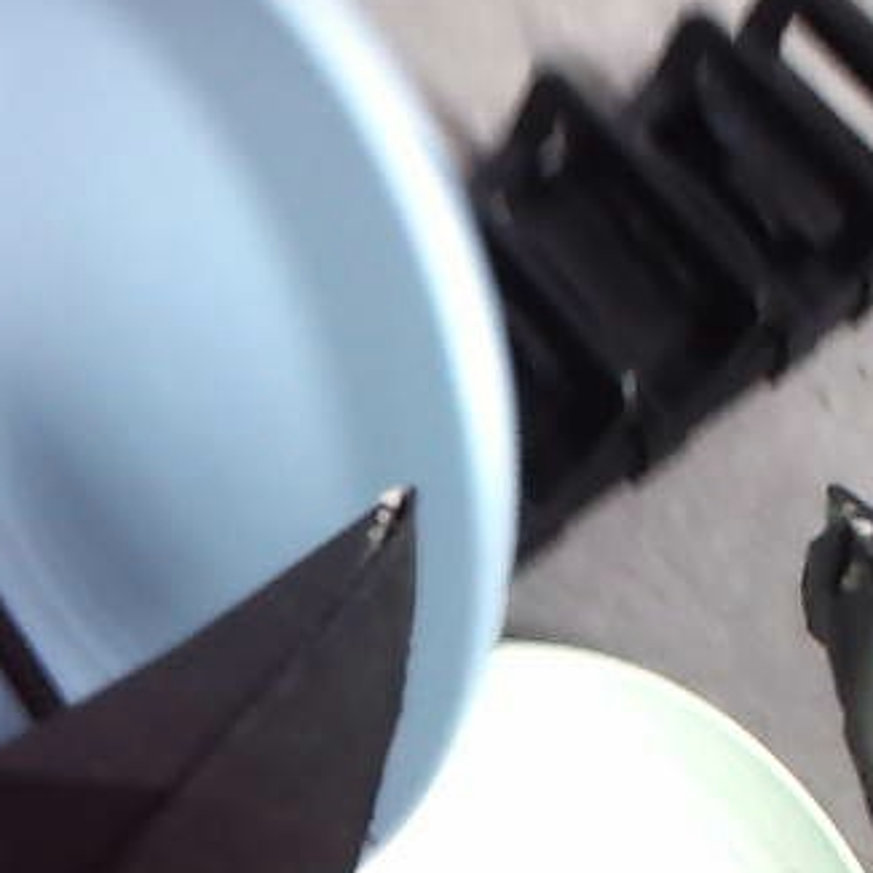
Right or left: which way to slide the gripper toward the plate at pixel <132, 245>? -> Looks like left.
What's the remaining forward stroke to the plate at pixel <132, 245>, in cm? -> 13 cm in the pointing direction.
